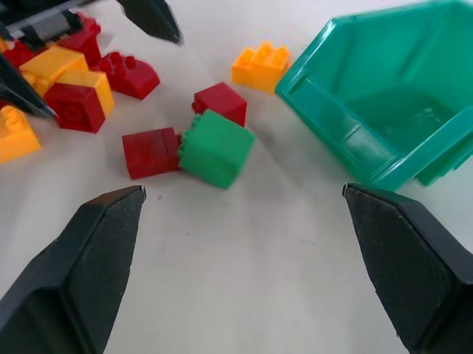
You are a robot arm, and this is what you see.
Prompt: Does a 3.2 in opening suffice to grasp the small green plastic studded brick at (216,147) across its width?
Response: Yes

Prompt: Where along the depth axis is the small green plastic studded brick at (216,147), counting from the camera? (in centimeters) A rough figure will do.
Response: It's roughly 18 cm from the lens.

